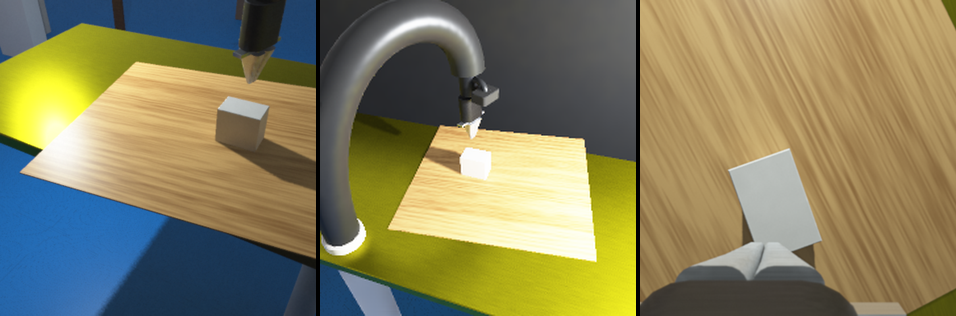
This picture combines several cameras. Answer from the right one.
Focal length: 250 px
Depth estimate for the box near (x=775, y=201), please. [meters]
0.174 meters
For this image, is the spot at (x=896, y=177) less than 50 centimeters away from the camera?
yes
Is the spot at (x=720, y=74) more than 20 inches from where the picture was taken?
no
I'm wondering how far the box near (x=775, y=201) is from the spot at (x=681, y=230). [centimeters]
11.7 centimeters
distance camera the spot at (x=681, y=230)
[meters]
0.231 meters
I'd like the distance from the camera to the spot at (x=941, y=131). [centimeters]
24.7 centimeters
